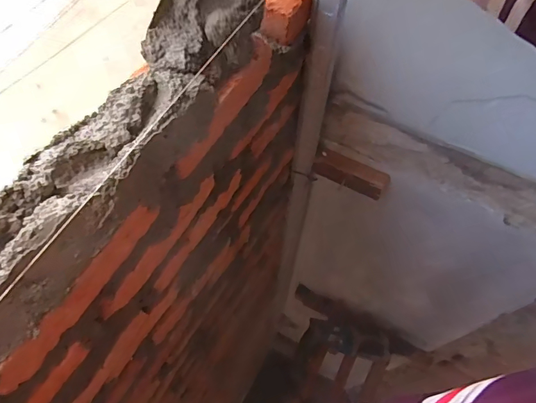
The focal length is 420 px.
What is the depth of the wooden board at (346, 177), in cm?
79.8
